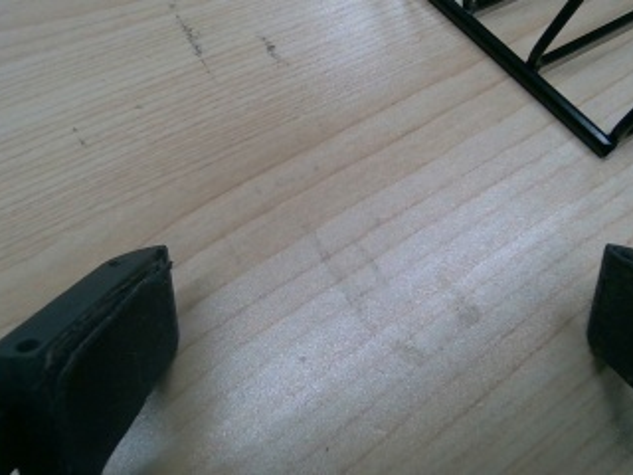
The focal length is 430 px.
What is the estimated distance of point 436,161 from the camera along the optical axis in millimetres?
117

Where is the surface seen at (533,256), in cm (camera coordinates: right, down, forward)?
(5.3, 0.5, 10.3)

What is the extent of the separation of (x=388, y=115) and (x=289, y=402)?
0.272 ft

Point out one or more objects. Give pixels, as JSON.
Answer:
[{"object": "wire rack", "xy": [556, 103]}]

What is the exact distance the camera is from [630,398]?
8.8cm

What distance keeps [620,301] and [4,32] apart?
7.70 inches

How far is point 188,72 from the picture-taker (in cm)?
13.7

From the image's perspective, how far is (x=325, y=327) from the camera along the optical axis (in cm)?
9.9

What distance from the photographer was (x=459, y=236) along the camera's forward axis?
10.7 centimetres

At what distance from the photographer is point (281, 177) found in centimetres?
11.8

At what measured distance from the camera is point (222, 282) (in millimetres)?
106

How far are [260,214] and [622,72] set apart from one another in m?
0.119

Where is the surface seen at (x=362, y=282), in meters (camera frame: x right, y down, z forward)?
(0.011, 0.011, 0.103)

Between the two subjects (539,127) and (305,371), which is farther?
(539,127)

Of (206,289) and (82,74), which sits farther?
(82,74)

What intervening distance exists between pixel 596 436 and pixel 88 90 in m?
0.163

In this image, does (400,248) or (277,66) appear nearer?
(400,248)

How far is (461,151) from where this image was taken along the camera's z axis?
0.388 feet
